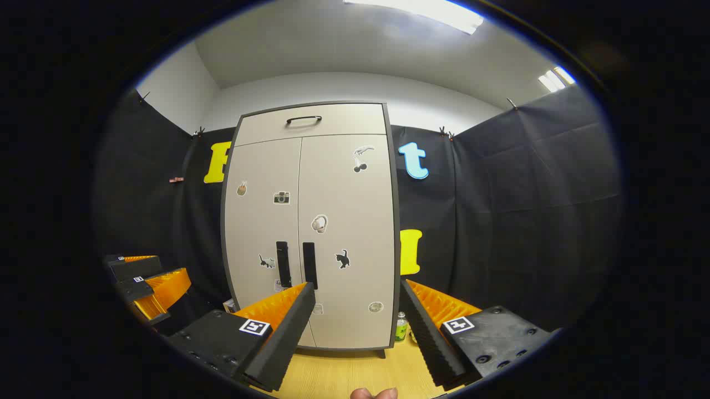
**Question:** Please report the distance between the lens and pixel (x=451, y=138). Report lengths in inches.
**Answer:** approx. 46.2 inches

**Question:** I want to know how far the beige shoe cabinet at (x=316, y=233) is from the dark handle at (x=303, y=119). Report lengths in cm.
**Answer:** approx. 42.9 centimeters

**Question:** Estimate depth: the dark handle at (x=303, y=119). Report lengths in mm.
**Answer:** approx. 533 millimeters

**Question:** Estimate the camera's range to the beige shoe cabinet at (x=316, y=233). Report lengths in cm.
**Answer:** approx. 47.9 centimeters

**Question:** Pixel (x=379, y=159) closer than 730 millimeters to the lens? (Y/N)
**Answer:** Y

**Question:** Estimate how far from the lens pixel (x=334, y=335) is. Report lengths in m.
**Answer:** approx. 0.432 meters

